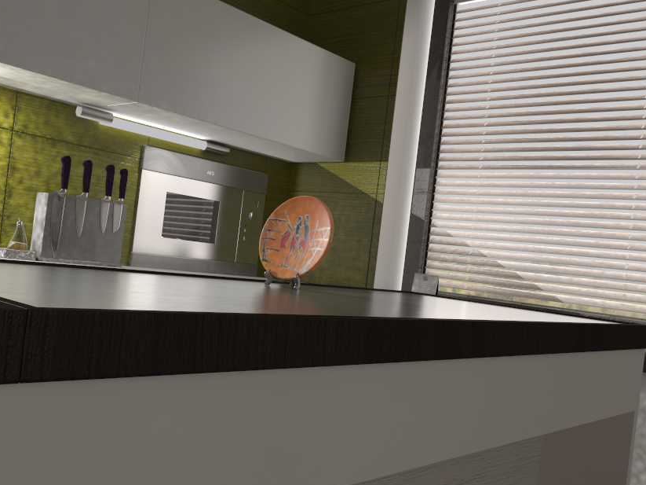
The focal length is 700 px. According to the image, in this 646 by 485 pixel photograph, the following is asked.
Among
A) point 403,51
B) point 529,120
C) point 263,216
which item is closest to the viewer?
point 529,120

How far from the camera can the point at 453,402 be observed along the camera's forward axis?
0.96 metres

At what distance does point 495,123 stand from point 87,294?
7.75 ft

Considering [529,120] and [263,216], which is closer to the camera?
[529,120]

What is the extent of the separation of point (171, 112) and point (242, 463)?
1873mm

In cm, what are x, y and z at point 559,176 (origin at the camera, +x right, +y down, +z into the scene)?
(88, -25, 262)

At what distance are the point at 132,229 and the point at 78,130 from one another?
420mm

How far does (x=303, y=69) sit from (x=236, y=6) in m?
0.44

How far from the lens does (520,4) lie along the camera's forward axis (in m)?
11.8

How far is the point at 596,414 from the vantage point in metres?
1.39

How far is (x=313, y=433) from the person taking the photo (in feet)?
2.45

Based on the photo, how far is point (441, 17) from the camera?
9.83 feet

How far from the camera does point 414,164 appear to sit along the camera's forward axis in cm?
306

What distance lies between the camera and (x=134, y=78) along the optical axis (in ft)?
7.35

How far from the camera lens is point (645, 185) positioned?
243 cm

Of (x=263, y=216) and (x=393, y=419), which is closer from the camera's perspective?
(x=393, y=419)

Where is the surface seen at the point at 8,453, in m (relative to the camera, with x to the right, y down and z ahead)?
(-0.23, 0.15, 0.49)

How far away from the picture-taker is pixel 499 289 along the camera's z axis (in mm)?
2745

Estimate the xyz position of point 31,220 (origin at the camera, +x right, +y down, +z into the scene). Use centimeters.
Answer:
(-99, -7, 236)

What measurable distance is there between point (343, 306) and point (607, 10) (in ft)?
41.7

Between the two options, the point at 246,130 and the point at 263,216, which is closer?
the point at 246,130

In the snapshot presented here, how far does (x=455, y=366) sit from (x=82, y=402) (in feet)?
1.86

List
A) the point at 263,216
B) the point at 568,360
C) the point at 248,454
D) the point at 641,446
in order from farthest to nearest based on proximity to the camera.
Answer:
the point at 263,216 > the point at 641,446 > the point at 568,360 > the point at 248,454
